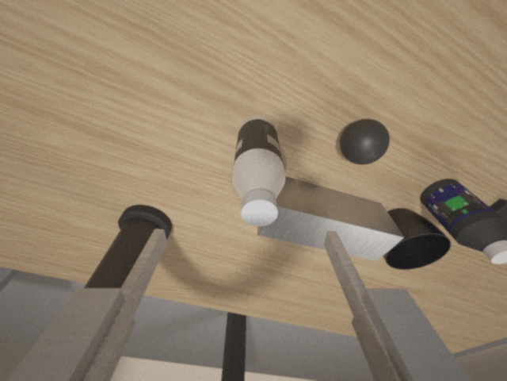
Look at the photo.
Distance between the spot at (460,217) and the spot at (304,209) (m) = 0.216
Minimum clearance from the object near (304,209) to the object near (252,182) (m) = 0.038
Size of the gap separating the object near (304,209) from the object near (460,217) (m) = 0.062
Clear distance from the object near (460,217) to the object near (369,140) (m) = 0.142
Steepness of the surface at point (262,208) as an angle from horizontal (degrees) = 0
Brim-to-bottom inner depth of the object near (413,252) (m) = 0.066
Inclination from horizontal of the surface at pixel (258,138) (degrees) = 90
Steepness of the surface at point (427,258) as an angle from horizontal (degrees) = 87
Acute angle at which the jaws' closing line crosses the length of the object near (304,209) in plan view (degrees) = 16
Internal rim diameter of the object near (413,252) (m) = 0.093
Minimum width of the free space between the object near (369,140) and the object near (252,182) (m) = 0.079
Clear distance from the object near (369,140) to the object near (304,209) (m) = 0.067
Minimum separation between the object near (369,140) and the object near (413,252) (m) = 0.136
